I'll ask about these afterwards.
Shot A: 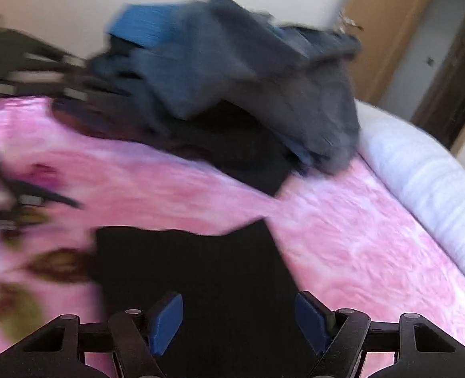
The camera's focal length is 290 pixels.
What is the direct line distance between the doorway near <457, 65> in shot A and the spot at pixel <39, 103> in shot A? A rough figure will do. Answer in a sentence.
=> The straight-line distance between the doorway near <457, 65> in shot A and the spot at pixel <39, 103> in shot A is 340 centimetres.
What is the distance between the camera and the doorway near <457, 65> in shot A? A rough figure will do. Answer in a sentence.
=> The doorway near <457, 65> in shot A appears at a camera distance of 224 centimetres.
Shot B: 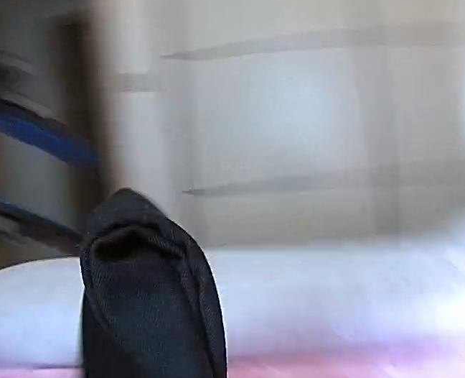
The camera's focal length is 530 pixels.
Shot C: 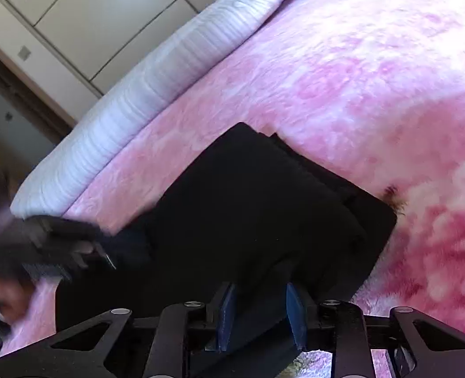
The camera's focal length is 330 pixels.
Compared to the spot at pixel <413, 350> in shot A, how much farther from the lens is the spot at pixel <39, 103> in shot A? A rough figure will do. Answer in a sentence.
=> The depth gap between the spot at pixel <413, 350> in shot A and the farther spot at pixel <39, 103> in shot A is 32 centimetres.
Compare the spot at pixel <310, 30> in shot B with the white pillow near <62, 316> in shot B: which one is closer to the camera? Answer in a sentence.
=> From the camera's viewpoint, the closer of the spot at pixel <310, 30> in shot B and the white pillow near <62, 316> in shot B is the white pillow near <62, 316> in shot B.
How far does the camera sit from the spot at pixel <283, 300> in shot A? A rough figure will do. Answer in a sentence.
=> The image puts the spot at pixel <283, 300> in shot A at a depth of 27 centimetres.
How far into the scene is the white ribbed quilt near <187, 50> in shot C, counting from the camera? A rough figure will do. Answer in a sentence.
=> From the lens, the white ribbed quilt near <187, 50> in shot C is about 72 centimetres away.
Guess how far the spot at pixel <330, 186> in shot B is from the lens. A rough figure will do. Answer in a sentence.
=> The spot at pixel <330, 186> in shot B is at a depth of 235 centimetres.
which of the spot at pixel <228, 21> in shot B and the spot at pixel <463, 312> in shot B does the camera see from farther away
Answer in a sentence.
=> Comparing the spot at pixel <463, 312> in shot B and the spot at pixel <228, 21> in shot B, the more distant object is the spot at pixel <228, 21> in shot B.
